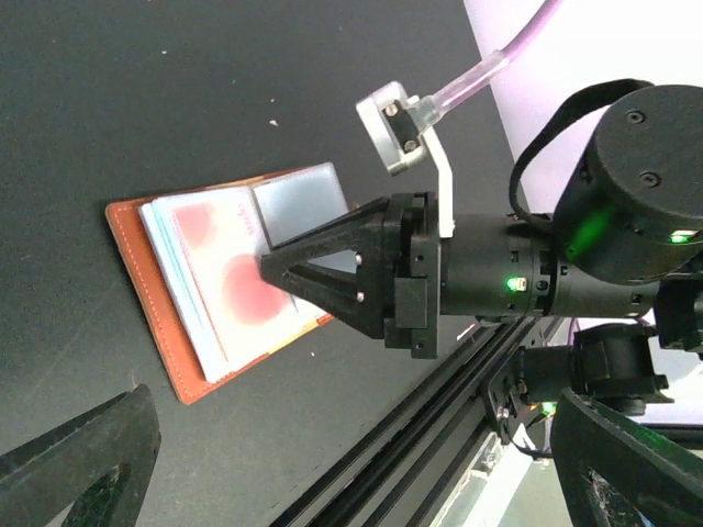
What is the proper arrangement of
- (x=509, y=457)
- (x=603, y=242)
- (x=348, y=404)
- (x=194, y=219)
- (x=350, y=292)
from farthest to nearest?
(x=509, y=457)
(x=348, y=404)
(x=350, y=292)
(x=194, y=219)
(x=603, y=242)

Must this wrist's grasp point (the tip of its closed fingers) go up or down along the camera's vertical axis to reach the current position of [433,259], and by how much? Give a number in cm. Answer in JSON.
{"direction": "up", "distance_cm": 3.6}

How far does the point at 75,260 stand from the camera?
0.189 metres

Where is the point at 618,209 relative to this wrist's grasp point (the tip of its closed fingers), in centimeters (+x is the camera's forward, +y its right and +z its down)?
(5.2, 9.2, -5.3)

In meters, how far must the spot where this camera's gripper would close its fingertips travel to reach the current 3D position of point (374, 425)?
0.235

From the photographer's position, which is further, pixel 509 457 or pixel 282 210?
pixel 509 457

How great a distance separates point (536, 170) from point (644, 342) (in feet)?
1.322

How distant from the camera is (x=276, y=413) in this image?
252 mm

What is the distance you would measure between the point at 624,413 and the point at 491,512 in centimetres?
15.7

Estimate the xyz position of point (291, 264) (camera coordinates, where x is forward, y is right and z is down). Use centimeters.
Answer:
(24.1, -3.4, -0.2)

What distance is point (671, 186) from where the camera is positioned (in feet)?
0.453

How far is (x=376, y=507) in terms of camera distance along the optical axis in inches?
11.56

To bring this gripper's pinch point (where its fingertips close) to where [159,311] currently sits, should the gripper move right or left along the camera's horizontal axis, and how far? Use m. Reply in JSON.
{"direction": "left", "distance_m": 0.093}

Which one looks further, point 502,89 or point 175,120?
point 502,89

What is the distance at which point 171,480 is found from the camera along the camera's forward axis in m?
0.200

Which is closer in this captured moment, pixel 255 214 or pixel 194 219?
pixel 194 219

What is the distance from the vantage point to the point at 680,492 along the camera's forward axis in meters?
0.059

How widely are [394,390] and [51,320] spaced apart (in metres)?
0.239

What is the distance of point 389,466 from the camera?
31.7 centimetres

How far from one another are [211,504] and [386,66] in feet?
1.332

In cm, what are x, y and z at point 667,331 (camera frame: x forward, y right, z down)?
(21.5, 15.9, 3.2)

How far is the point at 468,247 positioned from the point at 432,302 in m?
0.037

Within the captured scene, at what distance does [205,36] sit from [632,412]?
474mm

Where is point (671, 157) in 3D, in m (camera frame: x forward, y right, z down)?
(0.142, 0.106, -0.036)

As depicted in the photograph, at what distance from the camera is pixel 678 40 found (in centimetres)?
58.5

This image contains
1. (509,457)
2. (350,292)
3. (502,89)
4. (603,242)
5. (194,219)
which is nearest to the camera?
(603,242)

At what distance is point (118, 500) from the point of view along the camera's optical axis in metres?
0.081
